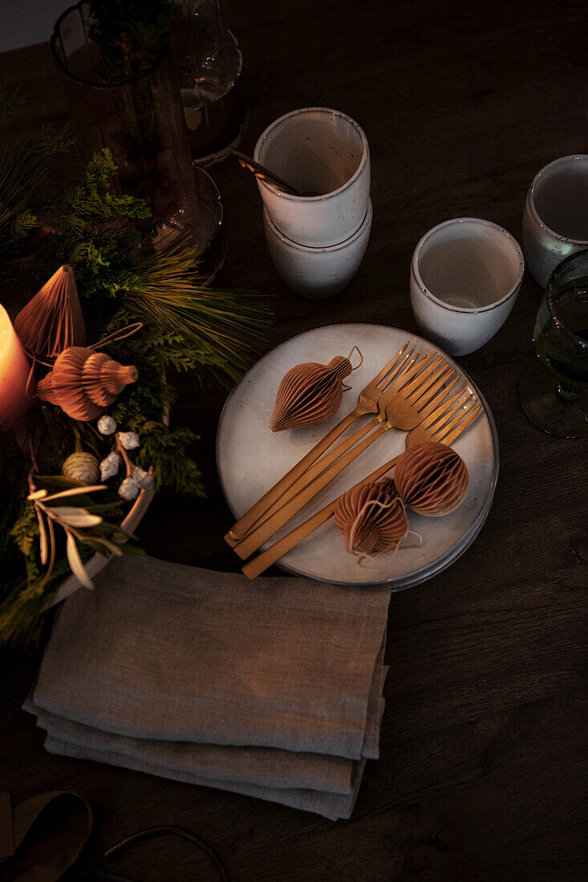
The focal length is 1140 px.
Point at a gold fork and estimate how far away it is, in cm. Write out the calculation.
Position in the image: (424, 431)
Edges: (246, 574), (474, 399)
Span in the image = sqrt((474 - 246)^2 + (574 - 399)^2) = 287 px
Physical span ≈ 21.2 cm
Depth = focal length * physical span / span in the image = 1140 * 21.2 / 287 = 84.2 cm
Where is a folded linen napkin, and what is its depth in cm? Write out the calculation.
Position in the image: (220, 679)
Edges: (45, 658), (382, 700)
Span in the image = sqrt((382 - 45)^2 + (700 - 658)^2) = 340 px
Physical span ≈ 23.3 cm
Depth = focal length * physical span / span in the image = 1140 * 23.3 / 340 = 78.1 cm
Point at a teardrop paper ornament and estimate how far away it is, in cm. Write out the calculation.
Position in the image: (85, 382)
Edges: (37, 390), (136, 372)
Span in the image = sqrt((136 - 37)^2 + (390 - 372)^2) = 101 px
Physical span ≈ 6.5 cm
Depth = focal length * physical span / span in the image = 1140 * 6.5 / 101 = 73.4 cm
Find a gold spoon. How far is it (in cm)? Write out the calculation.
Position in the image: (269, 175)
Edges: (231, 151), (322, 195)
Span in the image = sqrt((322 - 231)^2 + (195 - 151)^2) = 101 px
Physical span ≈ 7.3 cm
Depth = focal length * physical span / span in the image = 1140 * 7.3 / 101 = 82.4 cm
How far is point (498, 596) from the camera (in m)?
0.84
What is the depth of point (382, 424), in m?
0.86
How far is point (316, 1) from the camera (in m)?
1.06
